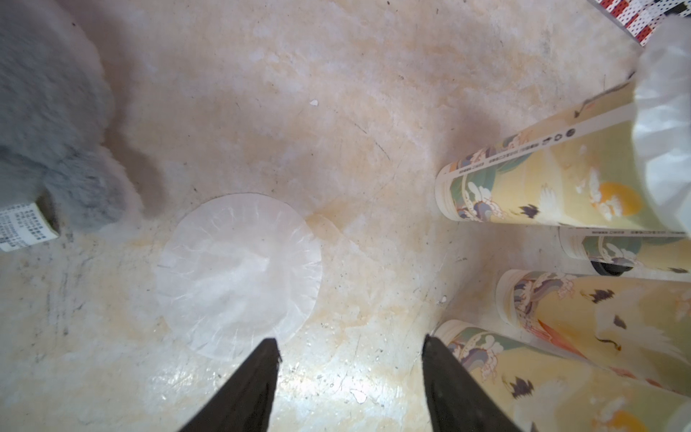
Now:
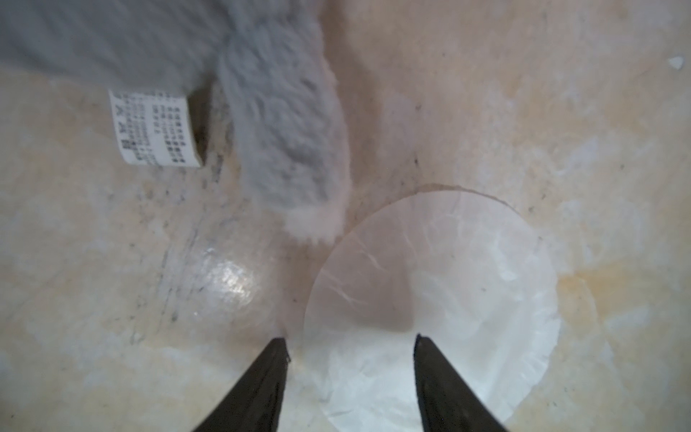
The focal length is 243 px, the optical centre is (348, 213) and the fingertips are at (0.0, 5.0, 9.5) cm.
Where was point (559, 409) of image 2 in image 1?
[344, 288]
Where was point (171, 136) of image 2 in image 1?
[32, 226]
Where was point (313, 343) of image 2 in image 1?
[169, 310]
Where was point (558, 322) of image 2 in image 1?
[317, 241]
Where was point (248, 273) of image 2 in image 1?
[110, 285]
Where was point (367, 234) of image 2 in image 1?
[179, 236]
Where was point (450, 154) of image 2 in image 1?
[214, 180]
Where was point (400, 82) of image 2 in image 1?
[169, 155]
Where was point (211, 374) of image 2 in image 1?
[104, 359]
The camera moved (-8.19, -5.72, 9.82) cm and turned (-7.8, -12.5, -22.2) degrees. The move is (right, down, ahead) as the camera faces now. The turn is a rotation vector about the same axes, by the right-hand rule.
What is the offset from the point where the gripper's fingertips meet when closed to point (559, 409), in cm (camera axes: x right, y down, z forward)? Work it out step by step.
Same point in image 1: (344, 288)
Lens distortion: small
Corrected for the turn = (344, 288) rotated by (7.8, 12.5, 22.2) degrees = (374, 257)
Shift in x = 374 - 559 = -185 px
Pixels from centre = 374 - 348 = 26 px
Depth = (focal length * move right - pixels from centre * move ahead) / shift = (243 * (-8.19) - 26 * 9.82) / (-185) = (-1990.17 - 255.32) / (-185) = -2245.49 / (-185) = 12.1 cm
Right of the camera ~ 10.5 cm
Down from the camera ~ 9.2 cm
From the fingertips = (right, down, depth) - fingertips = (10.5, 9.2, 12.1) - (0.0, 5.0, 9.5) = (10.5, 4.2, 2.6) cm
Between the fingers? no
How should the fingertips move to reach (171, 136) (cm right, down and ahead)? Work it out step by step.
Same point in image 1: (32, 226)
Lens distortion: small, but non-square pixels can throw off triangulation
Estimated depth ~ 7.9 cm
Right of the camera ~ -5.8 cm
Down from the camera ~ -2.3 cm
From the fingertips = (right, down, depth) - fingertips = (-5.8, -2.3, 7.9) - (0.0, 5.0, 9.5) = (-5.8, -7.3, -1.6) cm
Between the fingers? no
